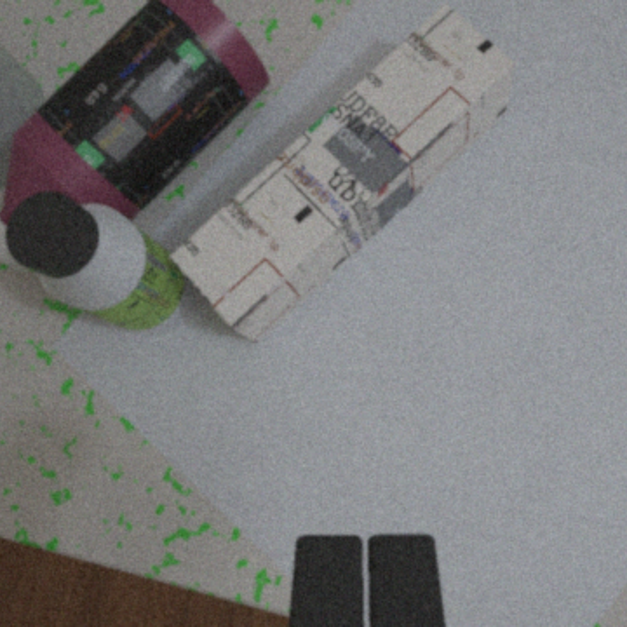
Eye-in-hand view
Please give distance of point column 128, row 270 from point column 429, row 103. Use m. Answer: 0.145
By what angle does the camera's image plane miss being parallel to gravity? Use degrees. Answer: 74
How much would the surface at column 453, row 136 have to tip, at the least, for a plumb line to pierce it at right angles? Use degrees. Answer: 90
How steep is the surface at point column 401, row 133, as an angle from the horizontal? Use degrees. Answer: 0
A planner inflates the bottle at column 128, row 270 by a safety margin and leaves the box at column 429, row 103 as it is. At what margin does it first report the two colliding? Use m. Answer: 0.005
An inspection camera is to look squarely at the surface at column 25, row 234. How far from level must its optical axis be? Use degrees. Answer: 90
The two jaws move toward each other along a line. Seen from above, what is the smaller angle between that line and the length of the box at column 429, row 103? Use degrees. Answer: 42
